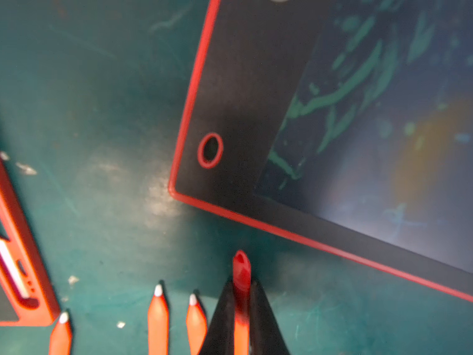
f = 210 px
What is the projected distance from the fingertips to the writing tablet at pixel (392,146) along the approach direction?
6 mm
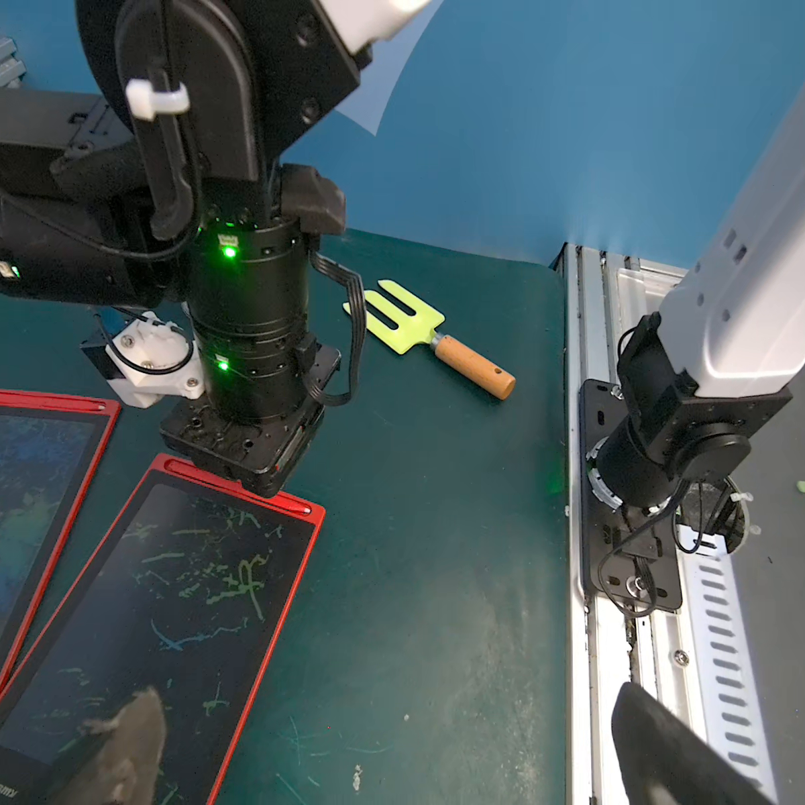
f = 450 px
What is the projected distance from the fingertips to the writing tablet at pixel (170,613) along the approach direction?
156 mm
